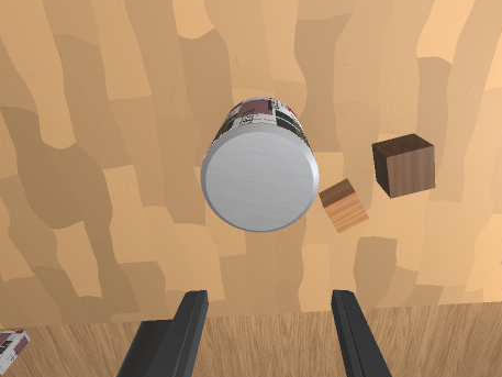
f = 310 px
**Question:** Tell me whether the cube at [404, 165] is left or right of the end effector.
[A] left
[B] right
**Answer:** B

**Question:** Along the approach direction, how far is the can past the fingertips?
[A] 0.100m
[B] 0.047m
[C] 0.146m
[D] 0.069m
**Answer:** A

**Question:** In end-effector terms, how much left/right and up/down until the tool tip points at the can in metres?
**Answer:** 0.007m to the left, then 0.003m up

**Question:** State the lateral offset of the block at [343, 206] with respect to the gripper tips.
[A] 0.066m to the right
[B] 0.066m to the left
**Answer:** A

**Question:** Before grasping the surface at [400, 210], should you move the gripper right?
[A] Yes
[B] No
**Answer:** A

**Question:** In gripper-forward terms, how far away is the cube at [404, 165] from the tips?
[A] 0.172m
[B] 0.091m
**Answer:** A

